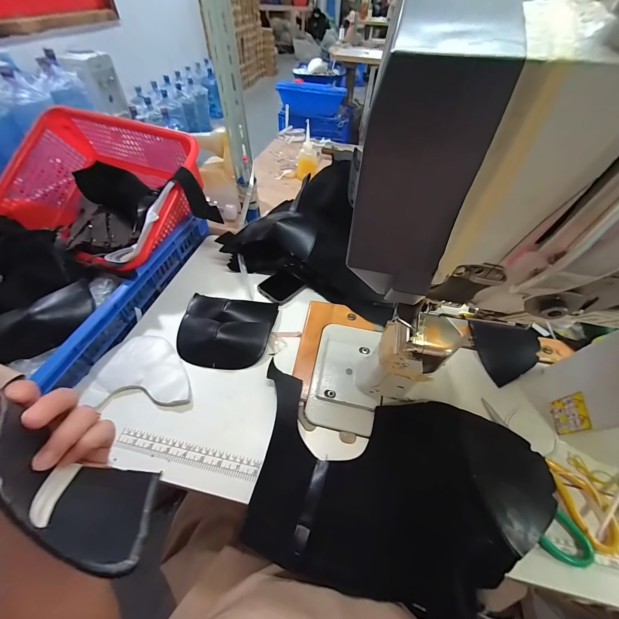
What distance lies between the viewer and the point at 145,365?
46.3 cm

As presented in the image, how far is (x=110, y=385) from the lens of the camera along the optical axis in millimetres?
429

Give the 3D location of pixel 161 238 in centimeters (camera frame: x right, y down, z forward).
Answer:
(-31.0, -15.0, 58.4)

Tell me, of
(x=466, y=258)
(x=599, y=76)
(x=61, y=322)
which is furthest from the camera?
(x=61, y=322)

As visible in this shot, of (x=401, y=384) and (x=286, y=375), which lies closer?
(x=401, y=384)

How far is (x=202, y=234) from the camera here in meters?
0.725

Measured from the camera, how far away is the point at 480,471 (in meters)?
0.373

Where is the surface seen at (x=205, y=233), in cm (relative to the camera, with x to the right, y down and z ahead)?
(-27.5, -20.1, 73.6)

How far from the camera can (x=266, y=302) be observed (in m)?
0.567

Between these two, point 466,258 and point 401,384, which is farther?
point 401,384

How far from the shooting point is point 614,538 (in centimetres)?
32.8

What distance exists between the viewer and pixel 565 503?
350 mm

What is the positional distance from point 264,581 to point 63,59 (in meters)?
2.754

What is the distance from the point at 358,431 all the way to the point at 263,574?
7.98 inches

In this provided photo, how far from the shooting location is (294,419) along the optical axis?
0.400m

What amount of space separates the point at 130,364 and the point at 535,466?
613 millimetres

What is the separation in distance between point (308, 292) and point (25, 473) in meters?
0.471

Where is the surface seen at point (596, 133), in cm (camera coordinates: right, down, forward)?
(10.8, -6.6, 10.4)

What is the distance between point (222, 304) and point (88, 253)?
28.3 cm

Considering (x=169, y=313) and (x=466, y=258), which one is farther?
(x=169, y=313)

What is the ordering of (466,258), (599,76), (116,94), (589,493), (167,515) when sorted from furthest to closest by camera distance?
(116,94)
(167,515)
(589,493)
(466,258)
(599,76)

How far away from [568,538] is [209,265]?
0.722 m

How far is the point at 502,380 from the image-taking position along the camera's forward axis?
0.443 meters
